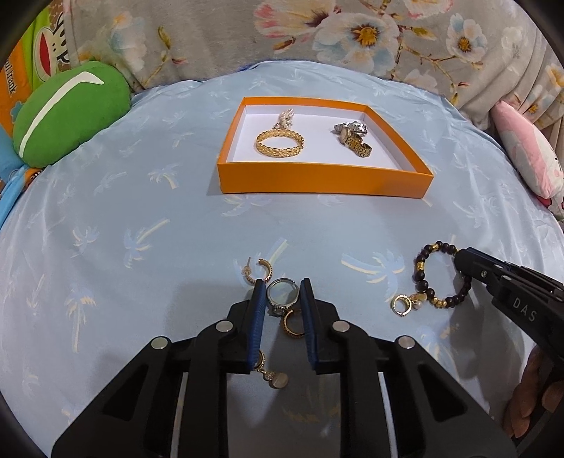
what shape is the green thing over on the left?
it's a rounded oval, kind of like a rugby ball.

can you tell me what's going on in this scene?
a black gripper is reaching over a bed with a pale blue patterned sheet, with small bits of jewellery around its tips. a shallow white box with orange sides further back already holds a few shiny pieces. another black gripper, held by a hand, is near a beaded piece on the right.

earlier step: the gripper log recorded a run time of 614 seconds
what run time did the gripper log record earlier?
614 seconds

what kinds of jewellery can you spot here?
there's a gold bracelet, a dark beaded bracelet, and some small gold rings or earrings.

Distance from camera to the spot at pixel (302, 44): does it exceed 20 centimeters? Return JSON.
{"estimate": true}

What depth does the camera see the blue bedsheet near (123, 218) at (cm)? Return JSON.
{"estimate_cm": 16.4}

